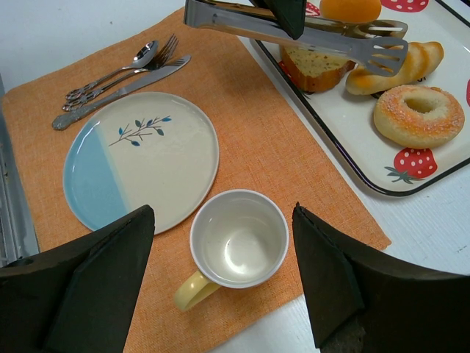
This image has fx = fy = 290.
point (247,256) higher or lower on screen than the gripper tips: Lower
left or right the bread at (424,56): Right
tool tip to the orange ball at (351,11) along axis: 357 mm
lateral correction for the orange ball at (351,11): Right
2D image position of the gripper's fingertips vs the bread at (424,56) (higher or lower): Lower
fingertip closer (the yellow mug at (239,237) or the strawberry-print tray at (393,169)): The yellow mug
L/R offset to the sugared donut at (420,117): Right: 217 mm
